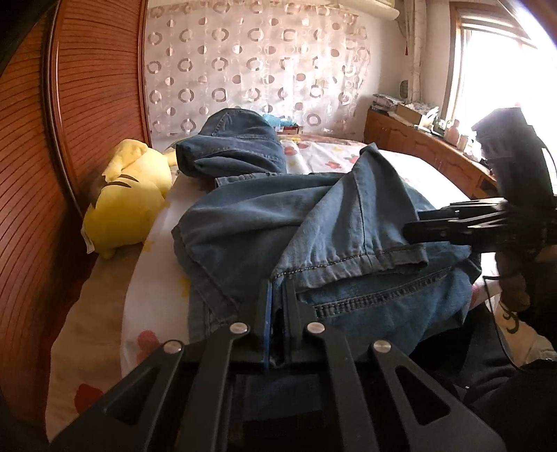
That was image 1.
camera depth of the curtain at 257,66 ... 154.1cm
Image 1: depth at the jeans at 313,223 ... 16.4cm
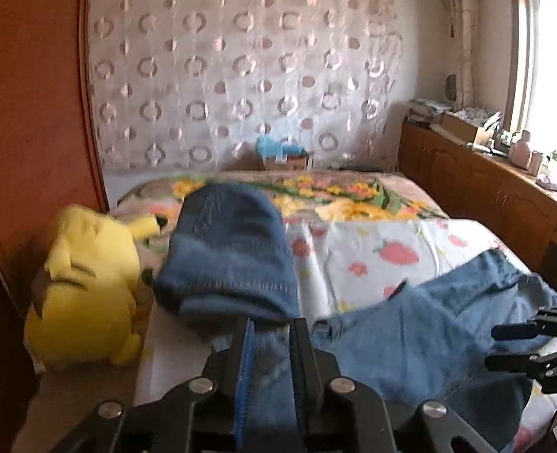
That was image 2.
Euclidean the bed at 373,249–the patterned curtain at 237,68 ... 175.7cm
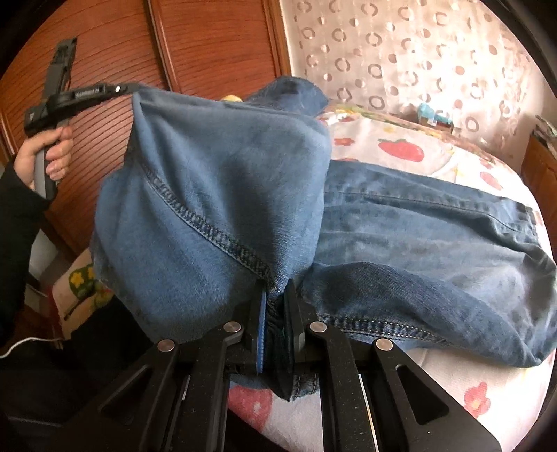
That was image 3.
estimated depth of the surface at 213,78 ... 76.8cm
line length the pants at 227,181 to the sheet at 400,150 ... 27.4cm
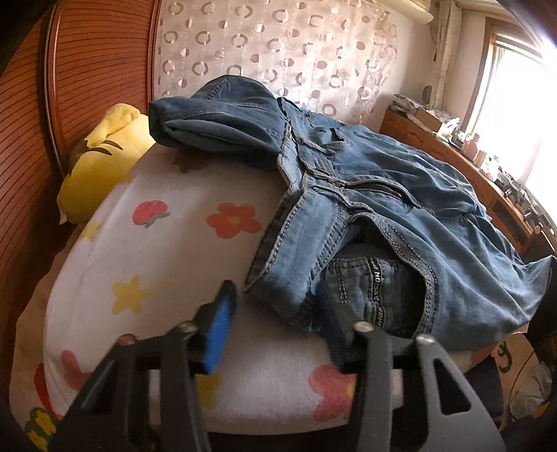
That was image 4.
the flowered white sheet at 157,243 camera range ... 14.2cm
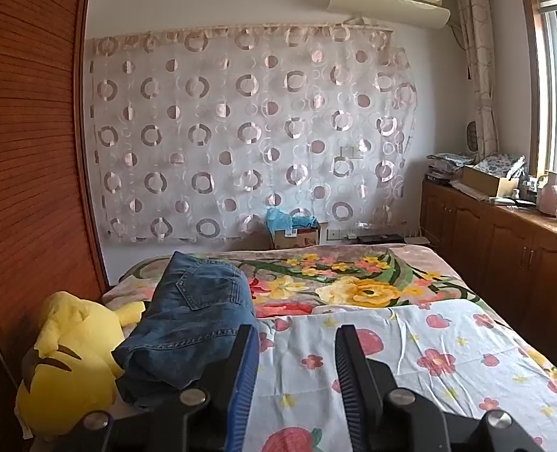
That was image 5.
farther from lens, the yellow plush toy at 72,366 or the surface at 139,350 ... the yellow plush toy at 72,366
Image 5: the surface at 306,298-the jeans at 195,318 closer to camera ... the jeans at 195,318
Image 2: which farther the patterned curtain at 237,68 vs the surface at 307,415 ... the patterned curtain at 237,68
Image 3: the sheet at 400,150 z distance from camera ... 26.8cm
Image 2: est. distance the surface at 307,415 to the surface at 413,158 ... 237.1cm
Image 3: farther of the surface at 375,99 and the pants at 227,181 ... the surface at 375,99
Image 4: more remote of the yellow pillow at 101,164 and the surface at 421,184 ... the yellow pillow at 101,164
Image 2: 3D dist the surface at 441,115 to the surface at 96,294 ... 218.0cm
